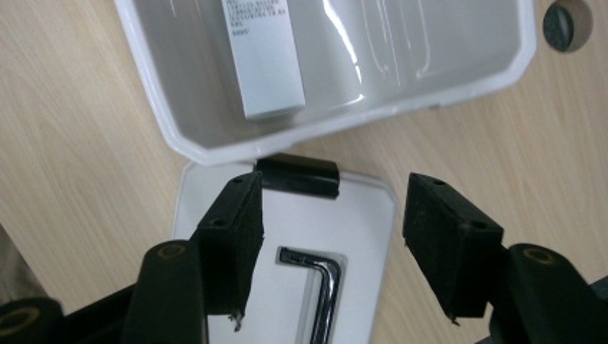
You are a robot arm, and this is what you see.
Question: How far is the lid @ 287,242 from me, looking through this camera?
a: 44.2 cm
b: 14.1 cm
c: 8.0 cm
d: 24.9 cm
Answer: d

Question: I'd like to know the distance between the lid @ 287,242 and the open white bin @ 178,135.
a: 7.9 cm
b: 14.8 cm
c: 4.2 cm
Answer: b

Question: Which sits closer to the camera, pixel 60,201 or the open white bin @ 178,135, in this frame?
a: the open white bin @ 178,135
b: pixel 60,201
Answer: a

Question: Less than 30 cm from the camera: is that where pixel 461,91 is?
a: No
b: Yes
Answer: b

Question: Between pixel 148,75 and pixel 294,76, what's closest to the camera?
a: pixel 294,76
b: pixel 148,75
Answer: b

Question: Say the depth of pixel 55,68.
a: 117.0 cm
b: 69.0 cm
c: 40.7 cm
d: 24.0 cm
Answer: d

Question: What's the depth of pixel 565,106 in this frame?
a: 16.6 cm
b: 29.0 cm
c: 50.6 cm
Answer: b

